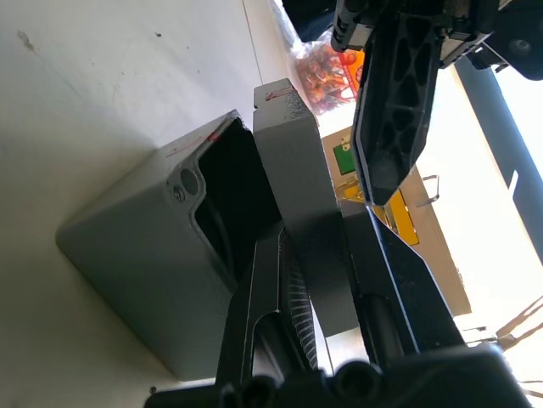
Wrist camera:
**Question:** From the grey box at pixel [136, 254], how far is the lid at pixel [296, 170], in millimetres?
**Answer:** Roughly 51 mm

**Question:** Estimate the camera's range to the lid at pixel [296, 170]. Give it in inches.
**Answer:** Roughly 3.2 in

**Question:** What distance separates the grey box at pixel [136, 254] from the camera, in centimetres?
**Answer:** Roughly 9.4 cm

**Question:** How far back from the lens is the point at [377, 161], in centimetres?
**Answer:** Roughly 12.1 cm

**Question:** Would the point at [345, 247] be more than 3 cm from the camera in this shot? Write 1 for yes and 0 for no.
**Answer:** 1

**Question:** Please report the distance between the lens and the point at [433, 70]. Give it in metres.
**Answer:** Roughly 0.120 m

